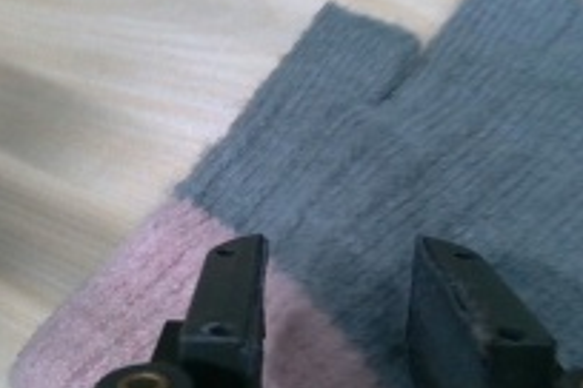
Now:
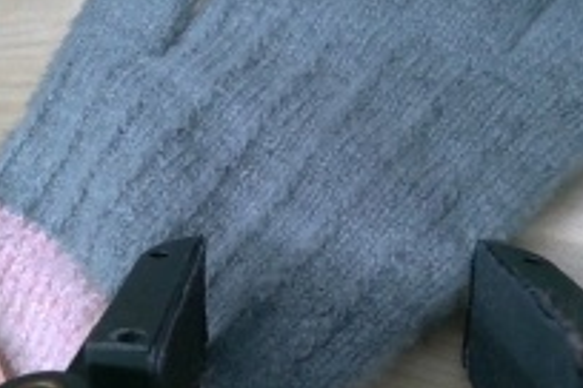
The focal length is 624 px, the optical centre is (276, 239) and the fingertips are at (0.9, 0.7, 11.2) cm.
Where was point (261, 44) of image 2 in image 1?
[480, 117]
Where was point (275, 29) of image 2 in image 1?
[493, 108]
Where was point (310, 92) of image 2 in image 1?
[526, 171]
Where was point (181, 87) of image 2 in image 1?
[404, 138]
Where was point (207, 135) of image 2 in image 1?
[428, 188]
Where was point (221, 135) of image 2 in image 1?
[441, 191]
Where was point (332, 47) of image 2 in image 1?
[548, 136]
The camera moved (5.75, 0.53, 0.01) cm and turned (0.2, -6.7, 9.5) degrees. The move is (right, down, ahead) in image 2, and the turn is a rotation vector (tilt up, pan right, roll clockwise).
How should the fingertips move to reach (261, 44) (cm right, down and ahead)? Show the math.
In image 1: (480, 117)
Lens distortion: small
With the camera's turn undone = (480, 117) rotated by (-0.2, 6.7, -9.5) degrees = (539, 74)
Disparity in x = 539 - 261 = 278 px
Pixels from centre = 539 - 276 = 263 px
Depth = (focal length * move right - pixels from centre * move ahead) / disparity = (624 * 5.75 - 263 * 0.01) / 278 = (3588 - 2.63) / 278 = 3585.37 / 278 = 12.9 cm
Right of the camera = (x - centre x) * depth / focal length = (261 - 276) * 12.9 / 624 = -0.3 cm
Down from the camera = (y - centre y) * depth / focal length = (44 - 239) * 12.9 / 624 = -4.0 cm
Offset = (right, down, depth) - fingertips = (-0.3, -4.0, 12.9) - (0.9, 0.7, 11.2) = (-1.2, -4.7, 1.7) cm
Is that point where the fingertips would close? no
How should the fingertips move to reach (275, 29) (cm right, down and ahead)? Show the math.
In image 1: (493, 108)
Lens distortion: small
With the camera's turn undone = (493, 108) rotated by (-0.2, 6.7, -9.5) degrees = (552, 62)
Disparity in x = 552 - 275 = 277 px
Pixels from centre = 552 - 276 = 276 px
Depth = (focal length * move right - pixels from centre * move ahead) / disparity = (624 * 5.75 - 276 * 0.01) / 277 = (3588 - 2.76) / 277 = 3585.24 / 277 = 12.9 cm
Right of the camera = (x - centre x) * depth / focal length = (275 - 276) * 12.9 / 624 = 0.0 cm
Down from the camera = (y - centre y) * depth / focal length = (29 - 239) * 12.9 / 624 = -4.3 cm
Offset = (right, down, depth) - fingertips = (0.0, -4.3, 12.9) - (0.9, 0.7, 11.2) = (-0.9, -5.0, 1.7) cm
Is that point where the fingertips would close? no
